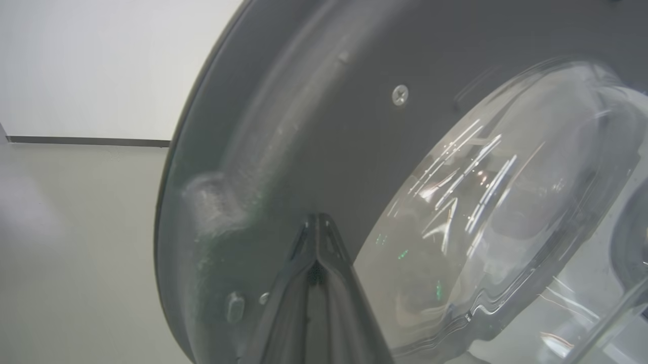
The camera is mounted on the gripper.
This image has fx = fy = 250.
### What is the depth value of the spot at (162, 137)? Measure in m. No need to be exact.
0.89 meters

